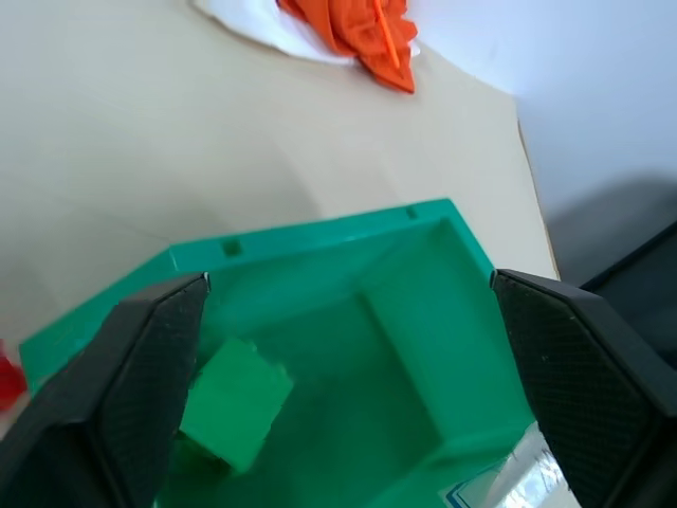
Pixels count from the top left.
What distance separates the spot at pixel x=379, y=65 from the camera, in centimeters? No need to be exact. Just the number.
43
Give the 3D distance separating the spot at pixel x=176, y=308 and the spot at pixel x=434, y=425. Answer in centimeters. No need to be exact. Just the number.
21
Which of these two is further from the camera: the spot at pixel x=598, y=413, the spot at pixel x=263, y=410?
spot at pixel x=263, y=410
